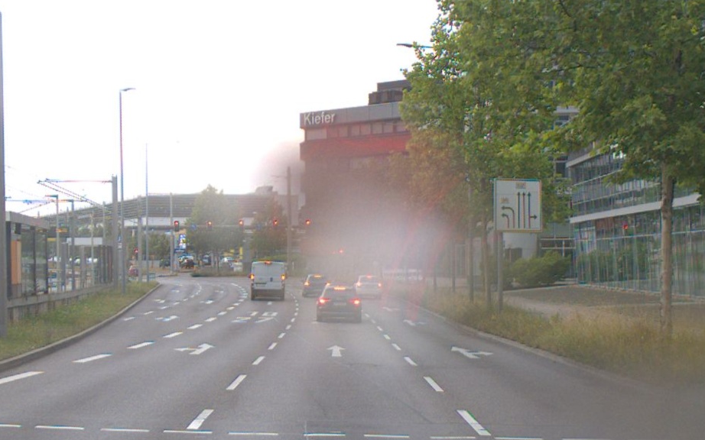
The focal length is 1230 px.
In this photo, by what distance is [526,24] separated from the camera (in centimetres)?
2233

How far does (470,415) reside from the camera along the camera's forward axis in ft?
50.2

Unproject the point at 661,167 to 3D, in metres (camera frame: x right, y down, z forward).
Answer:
(5.55, -0.89, 22.49)

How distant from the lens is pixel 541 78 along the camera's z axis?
2195cm

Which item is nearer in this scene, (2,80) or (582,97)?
(582,97)

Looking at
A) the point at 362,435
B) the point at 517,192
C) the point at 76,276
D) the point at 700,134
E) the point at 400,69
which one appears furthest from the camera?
the point at 76,276

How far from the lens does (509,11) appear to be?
22.2m

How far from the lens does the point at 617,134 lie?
78.1 ft

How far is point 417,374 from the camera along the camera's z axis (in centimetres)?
2230

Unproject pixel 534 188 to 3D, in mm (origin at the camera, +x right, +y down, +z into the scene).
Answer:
(6306, -1047, 43216)

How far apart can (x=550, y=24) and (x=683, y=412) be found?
8686 mm

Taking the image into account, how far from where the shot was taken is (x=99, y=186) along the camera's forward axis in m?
76.9

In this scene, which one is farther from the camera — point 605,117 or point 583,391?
point 605,117

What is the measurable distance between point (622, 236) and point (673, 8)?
48681mm

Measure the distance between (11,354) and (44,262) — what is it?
24124 mm

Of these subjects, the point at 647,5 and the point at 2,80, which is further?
the point at 2,80

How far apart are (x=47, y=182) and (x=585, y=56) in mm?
60034

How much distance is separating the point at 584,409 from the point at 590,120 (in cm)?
702

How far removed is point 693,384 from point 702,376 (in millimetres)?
236

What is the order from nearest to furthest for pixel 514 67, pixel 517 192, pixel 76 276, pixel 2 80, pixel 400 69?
pixel 514 67, pixel 2 80, pixel 517 192, pixel 400 69, pixel 76 276

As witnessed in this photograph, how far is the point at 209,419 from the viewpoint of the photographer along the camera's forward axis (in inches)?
559

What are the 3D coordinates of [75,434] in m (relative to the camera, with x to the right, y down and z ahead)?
(-2.87, 2.11, 12.61)

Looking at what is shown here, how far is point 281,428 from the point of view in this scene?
13.6m
